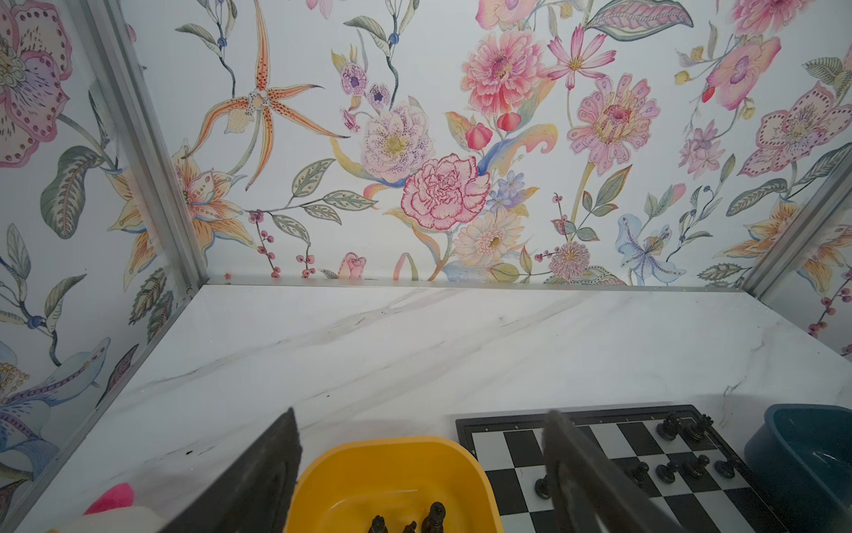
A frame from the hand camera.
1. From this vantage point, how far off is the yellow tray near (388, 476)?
0.286 metres
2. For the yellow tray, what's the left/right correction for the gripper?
left: 0.029 metres
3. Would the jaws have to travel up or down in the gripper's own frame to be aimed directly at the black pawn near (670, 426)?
down
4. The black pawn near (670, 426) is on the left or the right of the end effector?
right
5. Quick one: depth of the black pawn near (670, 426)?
0.343 metres
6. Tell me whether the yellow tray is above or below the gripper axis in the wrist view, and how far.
down: 0.215 metres
